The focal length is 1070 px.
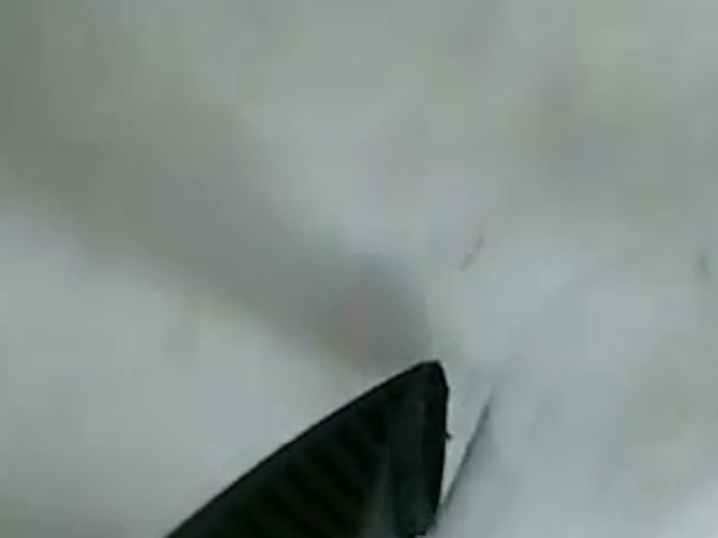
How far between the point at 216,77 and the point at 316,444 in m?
0.040

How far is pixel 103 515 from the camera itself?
5.92 inches

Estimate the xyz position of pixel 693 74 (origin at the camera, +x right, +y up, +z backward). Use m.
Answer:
(0.031, 0.018, -0.096)

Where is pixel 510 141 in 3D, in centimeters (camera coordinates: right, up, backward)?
(1.5, 1.3, -10.4)

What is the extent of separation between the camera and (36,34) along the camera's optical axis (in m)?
0.109

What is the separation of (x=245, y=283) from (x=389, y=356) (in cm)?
1.8

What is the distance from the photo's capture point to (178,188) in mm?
116

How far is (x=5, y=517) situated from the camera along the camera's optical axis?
154 millimetres

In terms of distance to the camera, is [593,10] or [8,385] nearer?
[593,10]

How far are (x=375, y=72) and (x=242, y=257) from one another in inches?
1.09

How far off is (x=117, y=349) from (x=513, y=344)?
0.153 feet

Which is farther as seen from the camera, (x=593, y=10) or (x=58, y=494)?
(x=58, y=494)

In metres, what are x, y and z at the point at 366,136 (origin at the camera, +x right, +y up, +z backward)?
(0.001, 0.013, -0.107)

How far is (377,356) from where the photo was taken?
12.4 centimetres

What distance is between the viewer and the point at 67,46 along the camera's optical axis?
10.9 cm

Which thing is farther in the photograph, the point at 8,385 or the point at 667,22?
the point at 8,385

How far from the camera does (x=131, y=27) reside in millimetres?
106

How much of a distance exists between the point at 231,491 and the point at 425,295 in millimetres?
29

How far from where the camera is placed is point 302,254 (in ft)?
0.386

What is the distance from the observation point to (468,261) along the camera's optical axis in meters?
0.114
